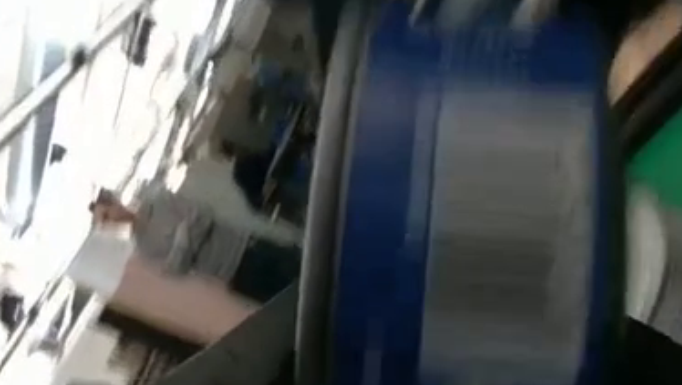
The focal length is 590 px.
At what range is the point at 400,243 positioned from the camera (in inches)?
2.63

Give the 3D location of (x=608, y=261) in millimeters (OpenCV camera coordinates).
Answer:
(30, 8, 64)

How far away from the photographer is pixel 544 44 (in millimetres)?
71

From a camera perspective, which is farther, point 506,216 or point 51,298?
point 51,298

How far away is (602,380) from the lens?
0.210 ft

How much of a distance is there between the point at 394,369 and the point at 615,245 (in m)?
0.029

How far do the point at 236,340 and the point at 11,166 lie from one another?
4.598 metres

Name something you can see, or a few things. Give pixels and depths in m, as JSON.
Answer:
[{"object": "can", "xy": [467, 219], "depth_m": 0.067}]

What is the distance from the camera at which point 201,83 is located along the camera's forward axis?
4322 millimetres

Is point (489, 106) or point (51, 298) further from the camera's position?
point (51, 298)

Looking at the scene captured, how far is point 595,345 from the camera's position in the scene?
64 mm

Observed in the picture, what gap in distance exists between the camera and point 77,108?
426.4 cm

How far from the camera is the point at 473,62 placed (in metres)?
0.072

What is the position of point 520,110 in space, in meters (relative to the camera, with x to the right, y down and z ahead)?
(0.021, -0.010, 0.068)

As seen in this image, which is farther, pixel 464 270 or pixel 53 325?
pixel 53 325

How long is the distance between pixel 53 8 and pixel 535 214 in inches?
179.88

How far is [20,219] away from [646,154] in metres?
4.337

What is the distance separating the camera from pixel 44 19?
397.3 centimetres
